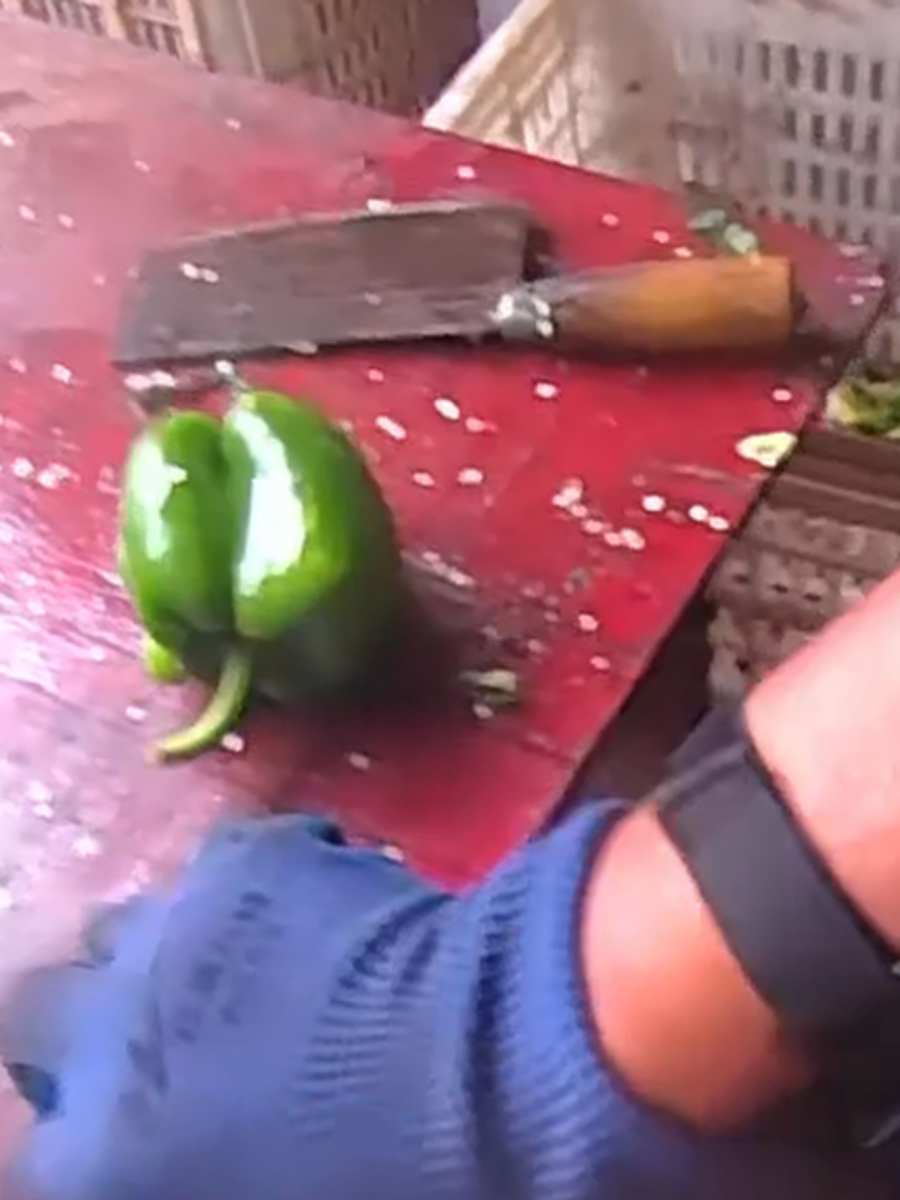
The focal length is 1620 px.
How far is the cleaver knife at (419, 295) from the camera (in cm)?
59.0
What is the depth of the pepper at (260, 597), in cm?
46.2
